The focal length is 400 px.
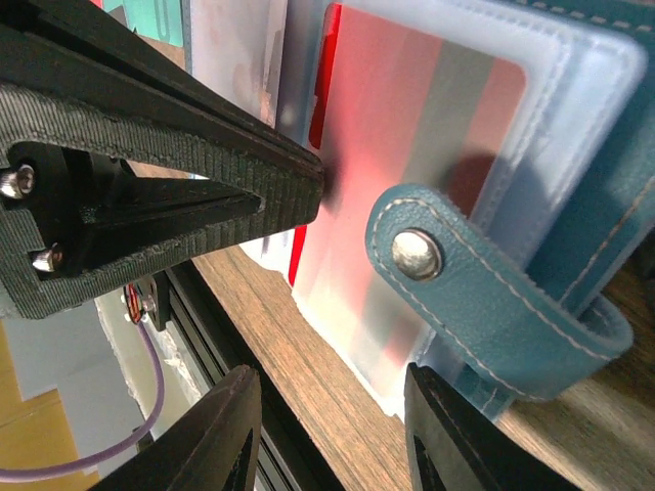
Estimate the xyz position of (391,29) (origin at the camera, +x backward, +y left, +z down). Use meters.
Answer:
(-0.076, -0.013, -0.041)

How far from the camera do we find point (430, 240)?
6.3 cm

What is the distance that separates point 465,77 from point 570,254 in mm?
35

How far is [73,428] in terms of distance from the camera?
2.97 m

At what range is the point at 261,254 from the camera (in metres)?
0.14

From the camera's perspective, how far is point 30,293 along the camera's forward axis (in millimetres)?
91

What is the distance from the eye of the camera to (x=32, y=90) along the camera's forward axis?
64mm

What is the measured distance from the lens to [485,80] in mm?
64

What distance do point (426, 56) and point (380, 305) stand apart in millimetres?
57

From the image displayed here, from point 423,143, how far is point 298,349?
116 millimetres

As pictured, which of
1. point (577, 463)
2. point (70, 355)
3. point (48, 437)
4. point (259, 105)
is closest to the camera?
point (577, 463)

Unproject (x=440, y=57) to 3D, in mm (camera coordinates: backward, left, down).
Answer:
(-69, -20, -33)

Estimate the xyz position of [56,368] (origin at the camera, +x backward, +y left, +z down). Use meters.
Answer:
(-3.292, 2.239, 1.028)

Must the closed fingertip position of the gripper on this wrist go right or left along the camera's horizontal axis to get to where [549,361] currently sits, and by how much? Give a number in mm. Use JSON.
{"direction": "right", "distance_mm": 33}

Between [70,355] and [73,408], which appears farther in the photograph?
[70,355]

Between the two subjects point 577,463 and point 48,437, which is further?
point 48,437

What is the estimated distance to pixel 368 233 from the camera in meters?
0.07

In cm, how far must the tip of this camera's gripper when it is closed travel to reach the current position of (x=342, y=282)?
2.9

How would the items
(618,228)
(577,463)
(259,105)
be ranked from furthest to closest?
(259,105), (577,463), (618,228)

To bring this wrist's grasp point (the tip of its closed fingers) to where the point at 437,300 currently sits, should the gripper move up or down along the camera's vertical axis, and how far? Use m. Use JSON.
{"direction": "up", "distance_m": 0.025}

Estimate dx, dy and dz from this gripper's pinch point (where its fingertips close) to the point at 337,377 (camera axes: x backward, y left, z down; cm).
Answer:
(-5.5, -0.3, 1.6)

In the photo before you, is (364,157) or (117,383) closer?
(364,157)

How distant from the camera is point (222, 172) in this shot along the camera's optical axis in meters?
0.09

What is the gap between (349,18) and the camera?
83mm

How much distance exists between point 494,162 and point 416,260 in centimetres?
2.1

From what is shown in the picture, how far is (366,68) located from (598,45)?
0.140 feet

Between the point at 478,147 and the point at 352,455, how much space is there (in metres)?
0.14
